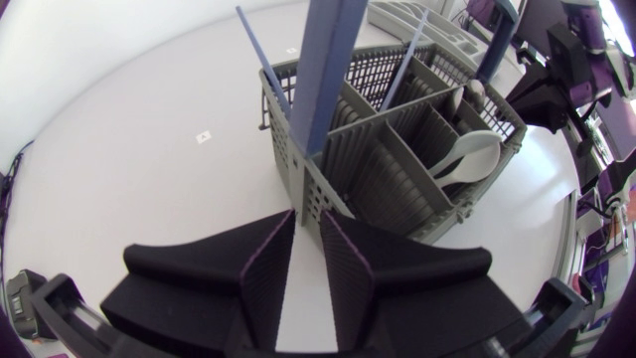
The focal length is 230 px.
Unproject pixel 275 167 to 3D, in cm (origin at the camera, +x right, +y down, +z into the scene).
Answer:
(-3.6, 0.6, 24.3)

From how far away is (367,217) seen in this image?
0.211m

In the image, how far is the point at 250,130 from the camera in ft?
0.884

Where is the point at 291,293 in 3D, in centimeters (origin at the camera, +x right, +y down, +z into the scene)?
(-1.5, 11.5, 17.3)

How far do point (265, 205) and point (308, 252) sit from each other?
62 mm

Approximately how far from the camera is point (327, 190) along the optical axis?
0.116 metres

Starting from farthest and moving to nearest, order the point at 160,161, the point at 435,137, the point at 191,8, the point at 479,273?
the point at 191,8
the point at 160,161
the point at 435,137
the point at 479,273

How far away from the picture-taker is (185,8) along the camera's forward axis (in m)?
0.392

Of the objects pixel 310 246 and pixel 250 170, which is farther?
pixel 250 170

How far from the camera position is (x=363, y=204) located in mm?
211

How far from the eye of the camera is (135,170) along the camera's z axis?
0.227m

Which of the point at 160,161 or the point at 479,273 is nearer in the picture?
the point at 479,273

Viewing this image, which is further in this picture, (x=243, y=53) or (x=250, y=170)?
(x=243, y=53)

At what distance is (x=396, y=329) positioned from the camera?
0.105ft

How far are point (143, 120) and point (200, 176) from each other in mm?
159

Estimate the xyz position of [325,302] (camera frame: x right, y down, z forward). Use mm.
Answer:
(15, 123, 170)

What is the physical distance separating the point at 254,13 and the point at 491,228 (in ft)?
2.223

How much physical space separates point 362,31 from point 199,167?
0.458 metres

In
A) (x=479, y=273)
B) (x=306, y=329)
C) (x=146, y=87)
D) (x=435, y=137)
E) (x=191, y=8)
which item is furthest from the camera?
(x=191, y=8)

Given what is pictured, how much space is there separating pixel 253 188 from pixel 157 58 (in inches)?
15.85

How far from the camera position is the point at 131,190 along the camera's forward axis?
0.212 meters

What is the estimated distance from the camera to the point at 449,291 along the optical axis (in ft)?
0.127

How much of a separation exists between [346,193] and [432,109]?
0.116 m
